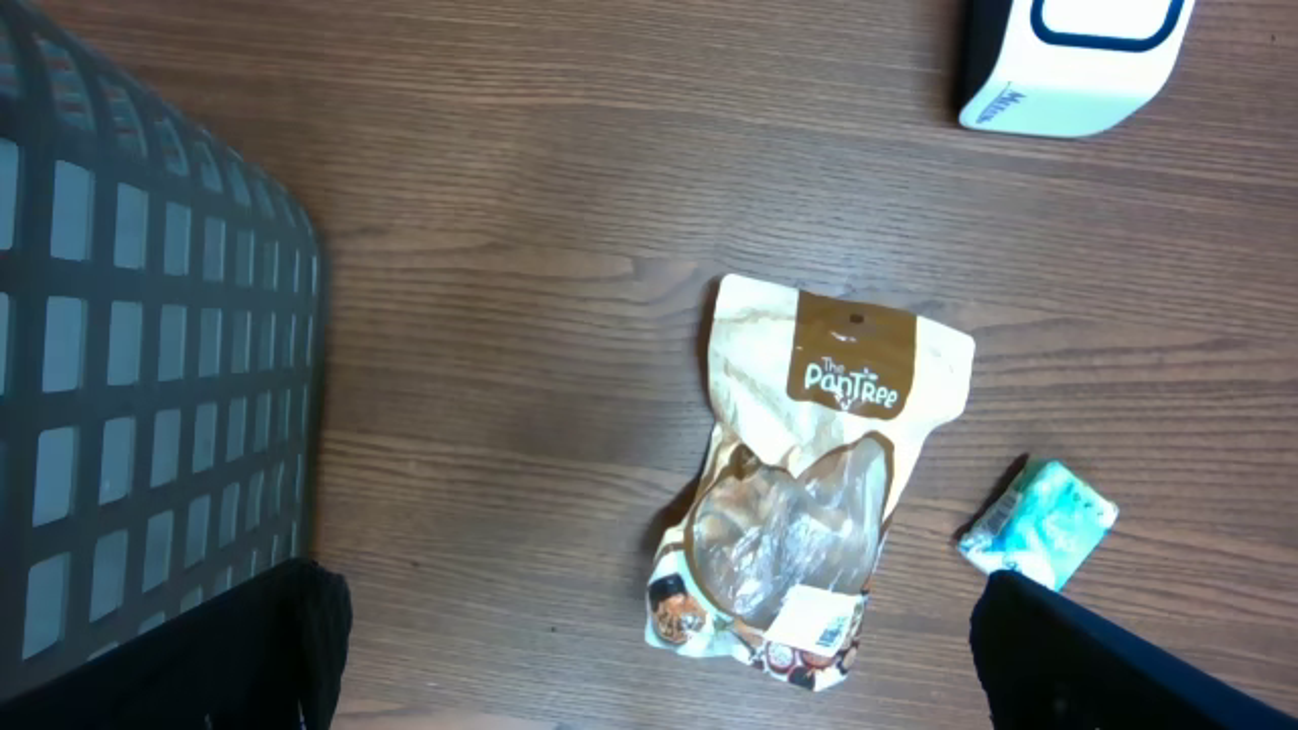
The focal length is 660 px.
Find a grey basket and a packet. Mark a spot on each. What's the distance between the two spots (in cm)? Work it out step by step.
Grey basket: pixel (165, 264), depth ≈ 22.4 cm
Packet: pixel (836, 374), depth ≈ 35.3 cm
Gap across the image ≈ 26.8 cm
Depth gap = 35.3 − 22.4 = 12.9 cm
Total distance = √(gap across the image² + depth gap²) = √(26.8² + 12.9²) = 29.7 cm
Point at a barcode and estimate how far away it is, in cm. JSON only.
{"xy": [826, 641], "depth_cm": 37.3}
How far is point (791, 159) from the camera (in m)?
0.393
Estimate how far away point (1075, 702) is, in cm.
7.5
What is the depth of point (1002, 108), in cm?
36.1
